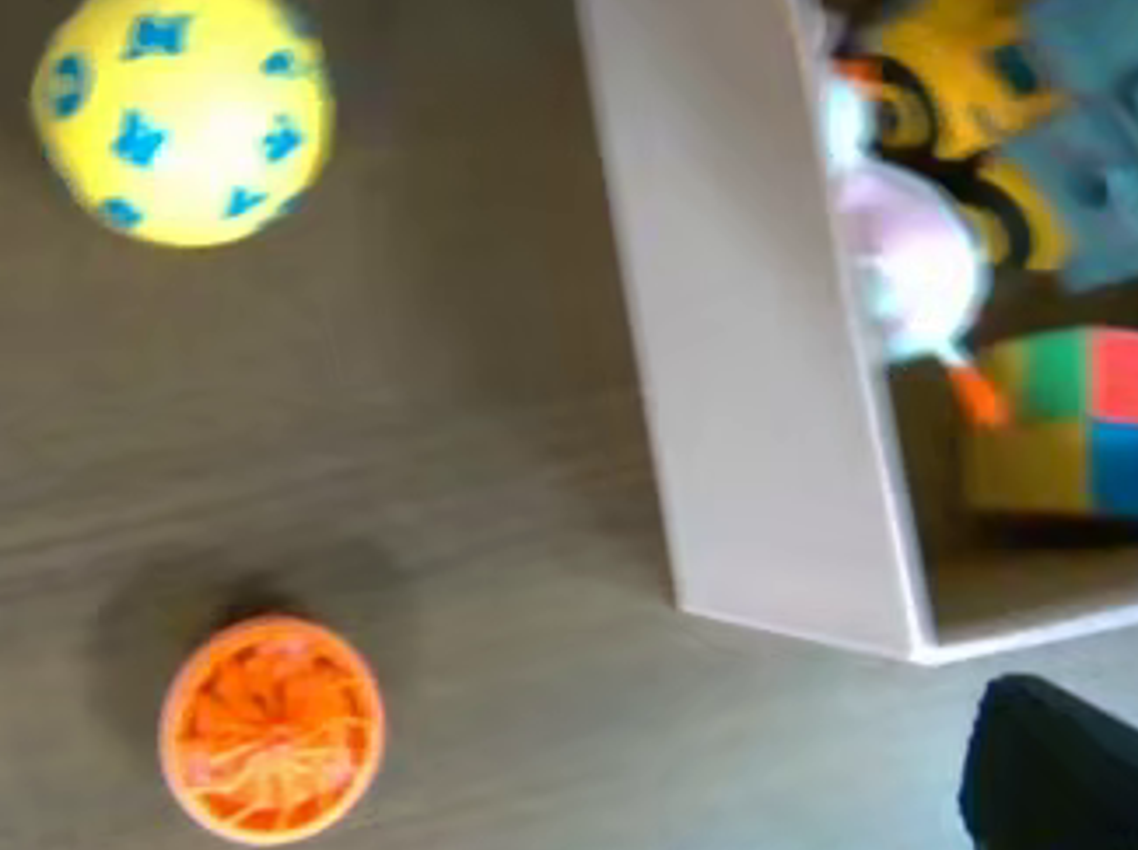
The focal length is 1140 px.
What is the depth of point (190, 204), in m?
0.255
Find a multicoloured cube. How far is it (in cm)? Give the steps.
Pixel: (1115, 445)
Endpoints: (1103, 516), (1114, 331)
Apparent span = √((1114 − 1103)² + (516 − 331)²) = 185 px
Actual span ≈ 5.0 cm
Depth = focal length × actual span ÷ apparent span = 1140 × 5.0 ÷ 185 = 30.8 cm
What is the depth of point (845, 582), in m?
0.242
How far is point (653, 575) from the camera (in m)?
0.320
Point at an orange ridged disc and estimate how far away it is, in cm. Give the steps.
Pixel: (274, 722)
Endpoints: (190, 813), (351, 652)
Apparent span = √((351 − 190)² + (813 − 652)²) = 228 px
Actual span ≈ 5.1 cm
Depth = focal length × actual span ÷ apparent span = 1140 × 5.1 ÷ 228 = 25.5 cm
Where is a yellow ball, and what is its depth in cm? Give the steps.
Pixel: (180, 106)
Endpoints: (84, 3), (289, 208)
Apparent span = √((289 − 84)² + (208 − 3)²) = 290 px
Actual span ≈ 6.3 cm
Depth = focal length × actual span ÷ apparent span = 1140 × 6.3 ÷ 290 = 24.8 cm
